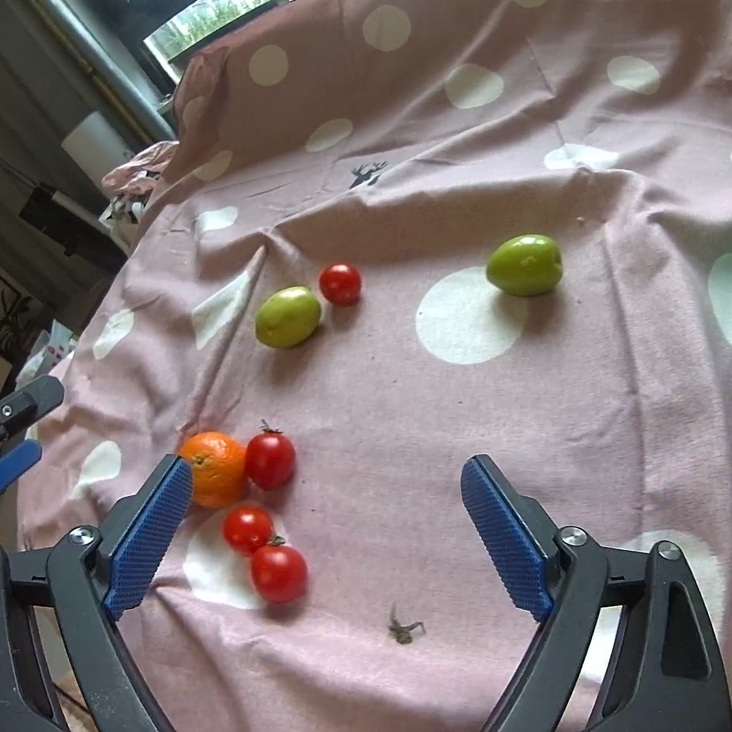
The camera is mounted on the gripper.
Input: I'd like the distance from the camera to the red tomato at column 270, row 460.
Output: About 192 millimetres from the camera.
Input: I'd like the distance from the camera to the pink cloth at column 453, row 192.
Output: About 229 millimetres from the camera.
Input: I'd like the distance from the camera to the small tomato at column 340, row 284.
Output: About 245 millimetres from the camera.
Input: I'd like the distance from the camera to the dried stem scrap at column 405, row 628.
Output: About 129 millimetres from the camera.
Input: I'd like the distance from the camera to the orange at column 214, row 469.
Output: About 187 millimetres from the camera.
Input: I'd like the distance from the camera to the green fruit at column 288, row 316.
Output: About 237 millimetres from the camera.
